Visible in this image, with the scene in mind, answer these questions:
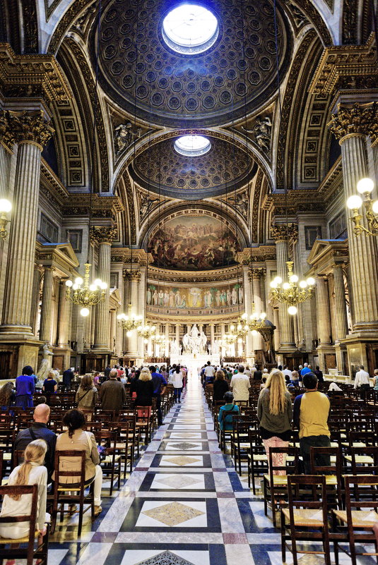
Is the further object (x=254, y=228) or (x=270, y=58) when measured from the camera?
(x=254, y=228)

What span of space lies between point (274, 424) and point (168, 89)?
85.6 ft

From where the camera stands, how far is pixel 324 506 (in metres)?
3.13

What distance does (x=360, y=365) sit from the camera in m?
12.0

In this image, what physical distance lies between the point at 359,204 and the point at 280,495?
547cm

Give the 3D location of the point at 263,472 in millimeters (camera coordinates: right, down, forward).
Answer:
(1211, 3073, 6543)

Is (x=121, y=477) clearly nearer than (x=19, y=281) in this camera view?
Yes

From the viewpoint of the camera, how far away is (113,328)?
31219 millimetres

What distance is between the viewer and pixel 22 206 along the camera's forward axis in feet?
42.6

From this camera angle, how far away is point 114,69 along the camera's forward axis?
2362 centimetres

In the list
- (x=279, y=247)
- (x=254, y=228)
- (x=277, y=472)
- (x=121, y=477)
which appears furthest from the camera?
(x=254, y=228)

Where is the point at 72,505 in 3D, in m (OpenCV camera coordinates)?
(-1.44, 2.75, 4.98)

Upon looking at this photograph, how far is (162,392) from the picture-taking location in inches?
513

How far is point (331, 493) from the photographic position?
4.01m

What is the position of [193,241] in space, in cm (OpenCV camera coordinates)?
(46, -448, 4425)

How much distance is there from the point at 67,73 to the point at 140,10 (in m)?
6.03

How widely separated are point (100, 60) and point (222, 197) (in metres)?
17.2

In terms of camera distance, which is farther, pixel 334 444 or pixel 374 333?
pixel 374 333

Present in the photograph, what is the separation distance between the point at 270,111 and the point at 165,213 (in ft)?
53.0

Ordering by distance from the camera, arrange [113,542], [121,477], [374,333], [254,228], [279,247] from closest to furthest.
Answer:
[113,542] < [121,477] < [374,333] < [279,247] < [254,228]

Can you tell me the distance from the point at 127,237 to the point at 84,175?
1187cm

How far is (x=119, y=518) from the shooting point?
4.62 m

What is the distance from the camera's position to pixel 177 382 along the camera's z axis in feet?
60.6
